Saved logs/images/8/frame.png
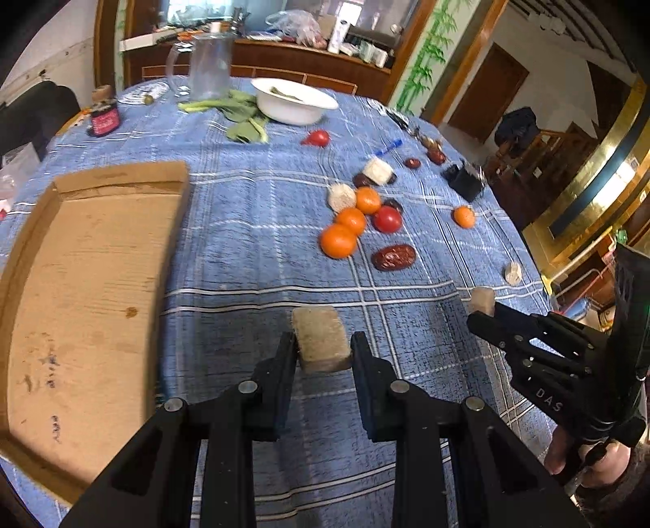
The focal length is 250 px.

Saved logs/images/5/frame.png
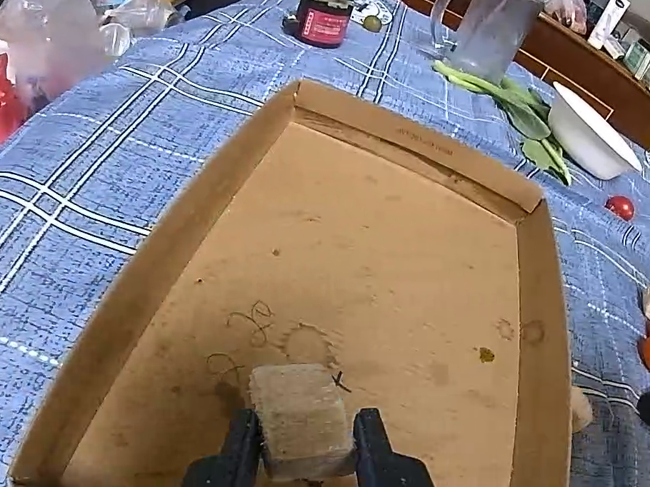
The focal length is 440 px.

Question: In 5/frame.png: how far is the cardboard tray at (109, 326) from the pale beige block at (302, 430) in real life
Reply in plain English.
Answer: Roughly 9.6 cm.

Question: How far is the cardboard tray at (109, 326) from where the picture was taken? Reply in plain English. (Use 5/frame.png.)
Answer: Looks like 16.1 cm.

